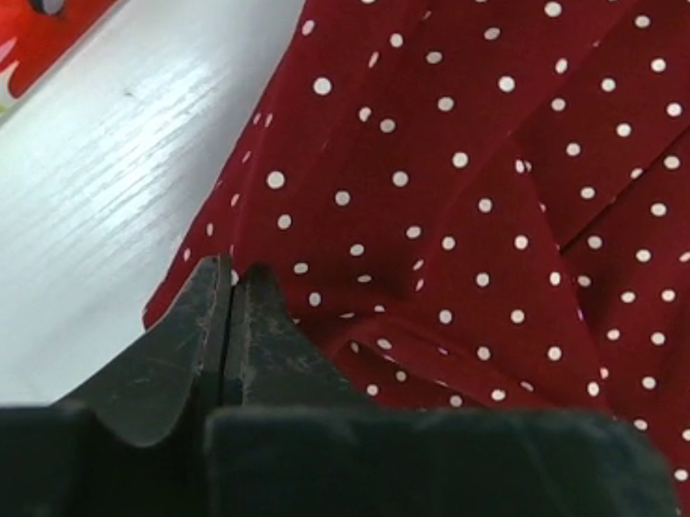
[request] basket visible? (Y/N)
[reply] N
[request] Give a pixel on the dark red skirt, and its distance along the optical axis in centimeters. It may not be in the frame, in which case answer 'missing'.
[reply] [562, 69], 17.8 centimeters
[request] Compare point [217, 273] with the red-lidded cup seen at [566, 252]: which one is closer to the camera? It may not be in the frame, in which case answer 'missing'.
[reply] missing
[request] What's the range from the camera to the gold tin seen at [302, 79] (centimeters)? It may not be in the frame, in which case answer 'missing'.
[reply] missing
